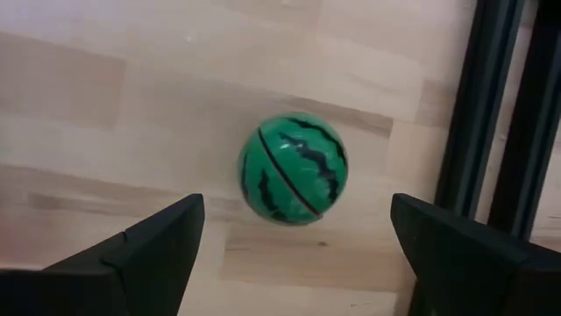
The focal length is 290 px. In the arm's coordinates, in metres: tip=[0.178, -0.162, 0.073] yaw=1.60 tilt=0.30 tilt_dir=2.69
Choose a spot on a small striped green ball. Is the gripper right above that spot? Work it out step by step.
Small striped green ball: pixel (294, 171)
Spot straight below the gripper: (293, 190)
Offset right in the picture: about 0.000 m
Offset up in the picture: about 0.009 m
Picture right, in the arm's axes = (cos(yaw), sin(yaw)) = (cos(1.60), sin(1.60)) = (-0.029, 1.000)
Picture up, in the arm's axes = (-sin(yaw), cos(yaw)) = (-1.000, -0.029)
Move = offset right * picture right + offset up * picture up = 0.000 * (-0.029, 1.000) + 0.009 * (-1.000, -0.029) = (-0.009, 0.000) m
New position = tip + move = (0.178, -0.162) + (-0.009, 0.000) = (0.169, -0.162) m
Length of the move = sqrt((-0.009)^2 + 0.000^2) = 0.009 m
Lined up (within 0.02 m)? 0.009 < 0.02, so yes
